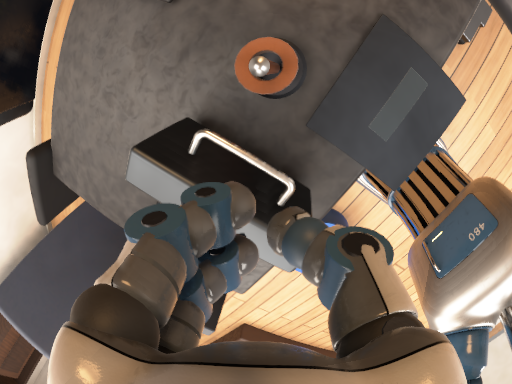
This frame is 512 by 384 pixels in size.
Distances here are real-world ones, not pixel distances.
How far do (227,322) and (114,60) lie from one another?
2648mm

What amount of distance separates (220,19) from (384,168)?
419 mm

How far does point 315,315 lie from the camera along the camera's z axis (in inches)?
77.35

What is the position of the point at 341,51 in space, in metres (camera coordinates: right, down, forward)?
(0.146, -0.240, 0.318)

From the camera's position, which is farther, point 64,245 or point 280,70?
point 64,245

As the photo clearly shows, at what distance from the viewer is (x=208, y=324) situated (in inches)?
19.06

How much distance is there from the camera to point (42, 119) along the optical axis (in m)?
1.362

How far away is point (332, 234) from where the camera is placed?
82mm

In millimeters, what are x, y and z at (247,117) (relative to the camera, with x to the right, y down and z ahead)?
(-16, -139, 410)

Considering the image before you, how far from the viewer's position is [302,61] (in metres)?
0.327

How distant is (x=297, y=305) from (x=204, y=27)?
2130 millimetres

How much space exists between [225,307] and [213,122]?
2175mm

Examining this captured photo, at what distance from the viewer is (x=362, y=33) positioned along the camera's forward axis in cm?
29.3

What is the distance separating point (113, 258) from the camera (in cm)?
106.2

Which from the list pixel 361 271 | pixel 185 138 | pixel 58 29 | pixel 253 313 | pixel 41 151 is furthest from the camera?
pixel 253 313

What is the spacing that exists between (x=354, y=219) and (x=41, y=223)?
5.440ft

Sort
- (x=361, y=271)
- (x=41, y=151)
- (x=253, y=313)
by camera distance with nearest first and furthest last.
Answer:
1. (x=361, y=271)
2. (x=41, y=151)
3. (x=253, y=313)

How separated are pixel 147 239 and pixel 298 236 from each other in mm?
57

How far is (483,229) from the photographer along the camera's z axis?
29.5cm

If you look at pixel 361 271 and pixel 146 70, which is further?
pixel 146 70

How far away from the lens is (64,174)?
586 millimetres

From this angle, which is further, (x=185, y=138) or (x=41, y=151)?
(x=41, y=151)

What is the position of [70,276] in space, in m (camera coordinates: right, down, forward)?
(-0.948, 0.432, 0.835)
